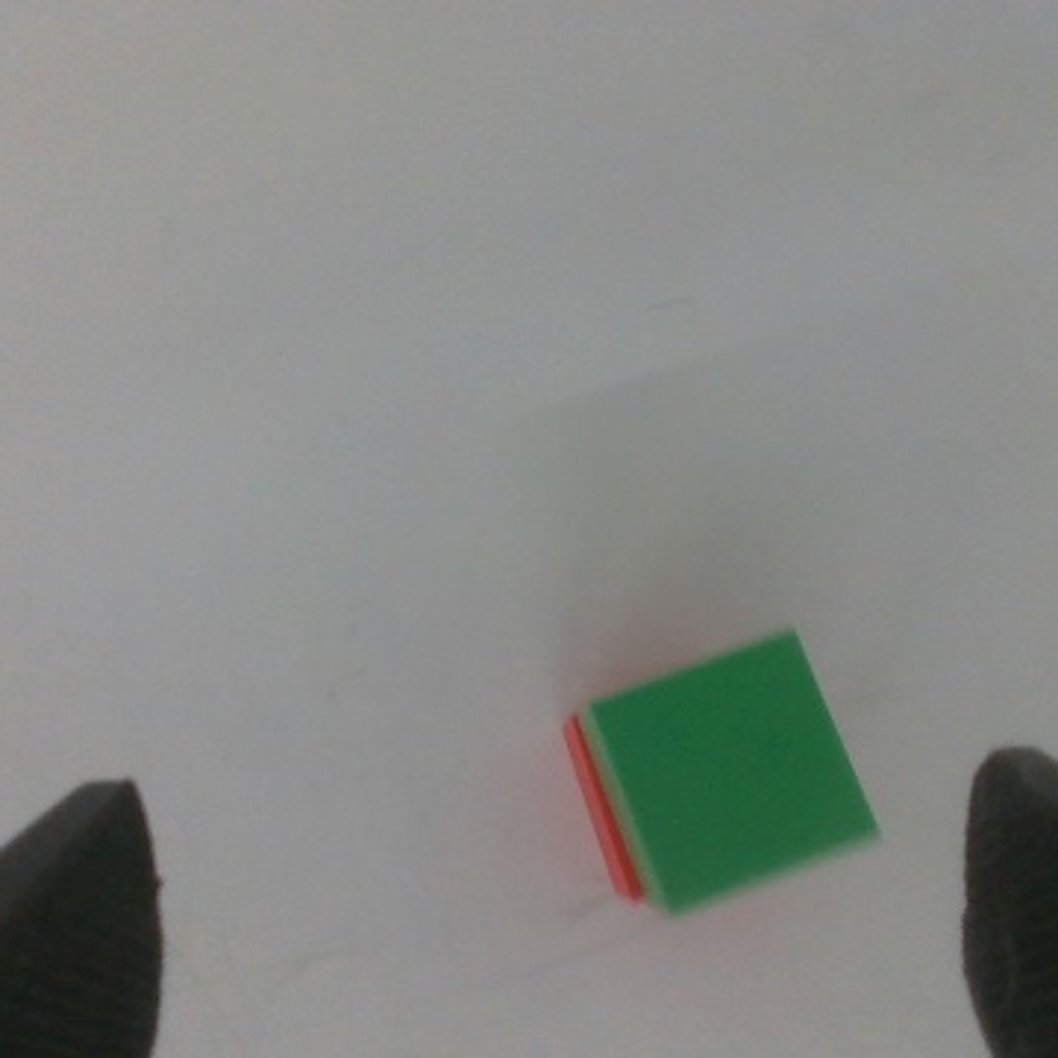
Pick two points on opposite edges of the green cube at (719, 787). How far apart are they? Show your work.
Physical span ≈ 4.5 cm
Edges: (676, 670), (755, 882)
Span in pixels = √((755 - 676)² + (882 - 670)²) = 226 px
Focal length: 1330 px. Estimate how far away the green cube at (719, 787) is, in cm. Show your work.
Depth = focal length · physical span / span in pixels = 1330 · 4.5 / 226 = 26.5 cm
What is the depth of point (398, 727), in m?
0.385
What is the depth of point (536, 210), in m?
0.433
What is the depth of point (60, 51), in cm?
44.0
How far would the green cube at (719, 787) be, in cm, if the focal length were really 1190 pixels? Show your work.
Depth = focal length · physical span / span in pixels = 1190 · 4.5 / 226 = 23.7 cm
